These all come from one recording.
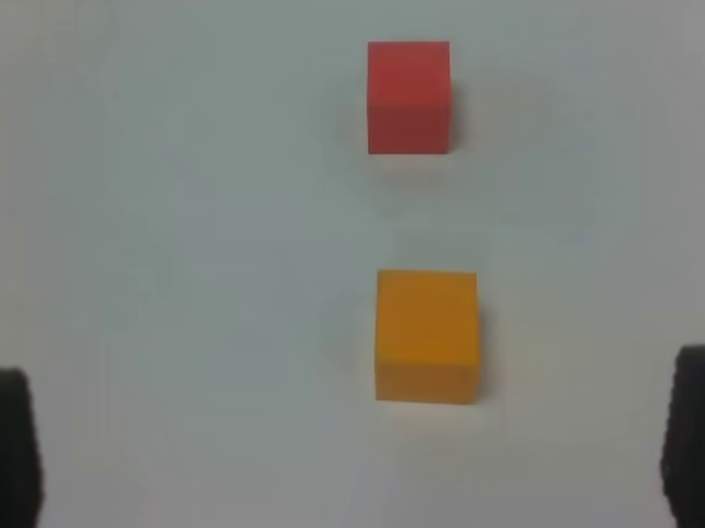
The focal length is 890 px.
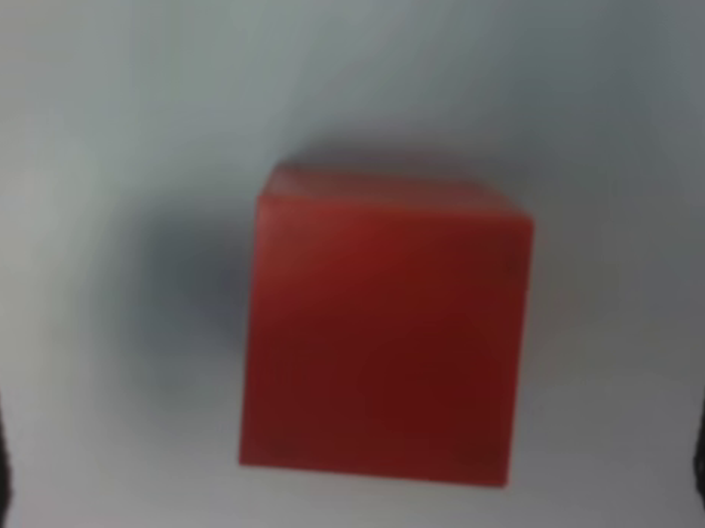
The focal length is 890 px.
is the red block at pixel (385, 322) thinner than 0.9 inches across no
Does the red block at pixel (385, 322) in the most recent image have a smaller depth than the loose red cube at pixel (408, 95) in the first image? yes
